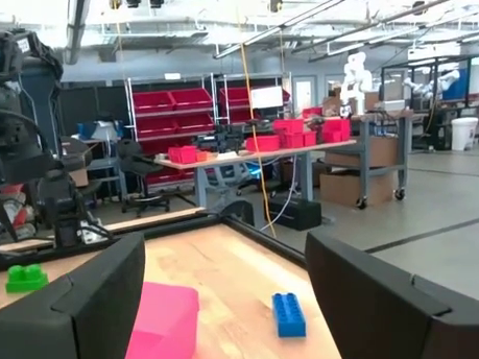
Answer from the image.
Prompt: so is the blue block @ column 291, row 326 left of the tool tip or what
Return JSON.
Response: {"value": false}

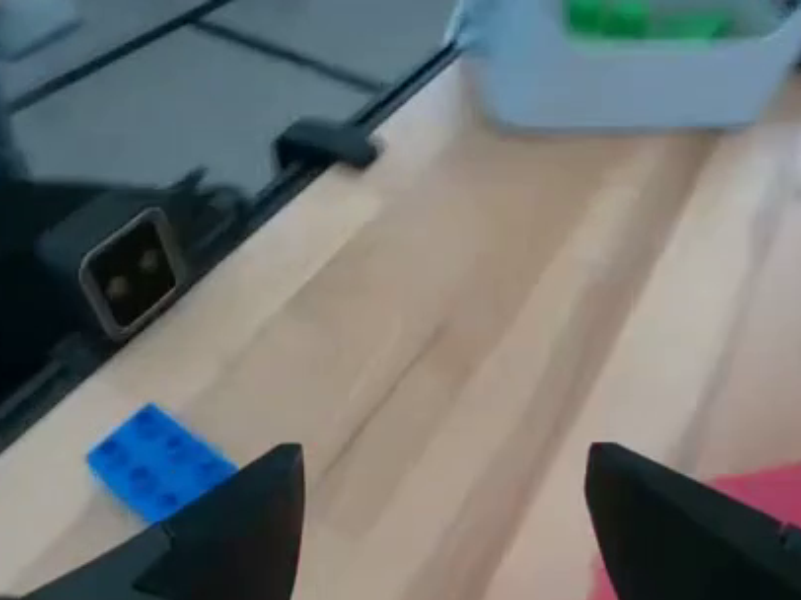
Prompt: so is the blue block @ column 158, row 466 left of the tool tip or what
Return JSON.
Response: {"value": true}

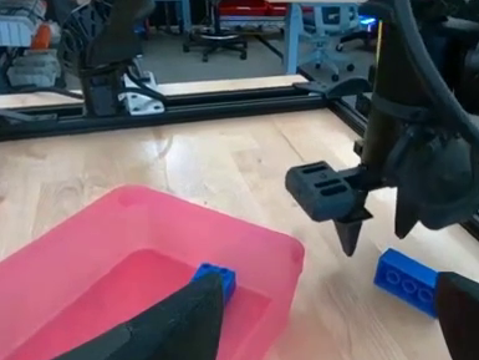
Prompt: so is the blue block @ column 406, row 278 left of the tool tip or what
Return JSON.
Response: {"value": false}

